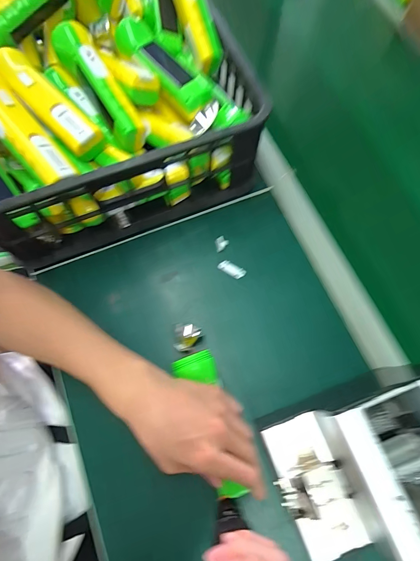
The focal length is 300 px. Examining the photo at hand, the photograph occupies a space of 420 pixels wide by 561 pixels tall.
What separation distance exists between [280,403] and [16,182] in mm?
463

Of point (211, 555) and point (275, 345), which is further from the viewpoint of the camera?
point (275, 345)

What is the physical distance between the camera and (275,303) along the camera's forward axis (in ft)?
1.38

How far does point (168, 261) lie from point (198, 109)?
0.675 feet

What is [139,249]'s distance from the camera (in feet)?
1.52

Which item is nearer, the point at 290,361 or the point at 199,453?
the point at 199,453

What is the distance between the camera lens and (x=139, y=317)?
1.367 ft

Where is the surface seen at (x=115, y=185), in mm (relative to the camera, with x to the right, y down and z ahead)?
(-123, -124, 399)

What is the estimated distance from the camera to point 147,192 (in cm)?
40.0

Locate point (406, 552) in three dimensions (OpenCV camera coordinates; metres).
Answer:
(0.146, 0.202, 0.209)

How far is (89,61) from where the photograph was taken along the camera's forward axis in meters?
0.39

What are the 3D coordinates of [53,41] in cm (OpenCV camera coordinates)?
(-20.4, -31.1, 40.6)

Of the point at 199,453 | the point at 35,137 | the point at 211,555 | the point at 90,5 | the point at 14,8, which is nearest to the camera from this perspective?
the point at 211,555

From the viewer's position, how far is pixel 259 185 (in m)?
0.48

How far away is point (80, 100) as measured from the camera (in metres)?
0.42

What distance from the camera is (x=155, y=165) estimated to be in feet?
1.19

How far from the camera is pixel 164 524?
0.35 metres

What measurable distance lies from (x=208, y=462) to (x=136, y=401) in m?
0.09

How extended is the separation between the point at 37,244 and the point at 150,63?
29.1cm

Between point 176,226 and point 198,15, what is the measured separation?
0.28 m

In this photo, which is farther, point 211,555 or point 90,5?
point 90,5

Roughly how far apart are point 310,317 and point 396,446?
178mm

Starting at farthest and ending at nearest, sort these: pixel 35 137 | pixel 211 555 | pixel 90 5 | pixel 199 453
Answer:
pixel 90 5 → pixel 35 137 → pixel 199 453 → pixel 211 555
